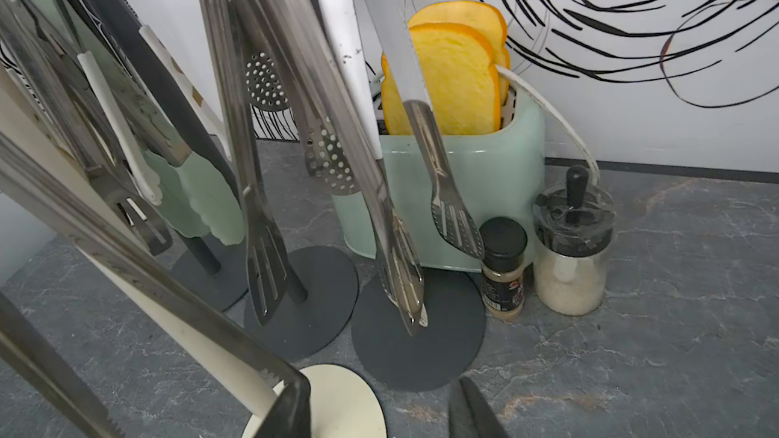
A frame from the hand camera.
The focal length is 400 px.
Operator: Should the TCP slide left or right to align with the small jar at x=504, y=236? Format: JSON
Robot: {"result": "right"}
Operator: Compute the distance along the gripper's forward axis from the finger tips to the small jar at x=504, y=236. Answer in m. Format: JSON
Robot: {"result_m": 0.221}
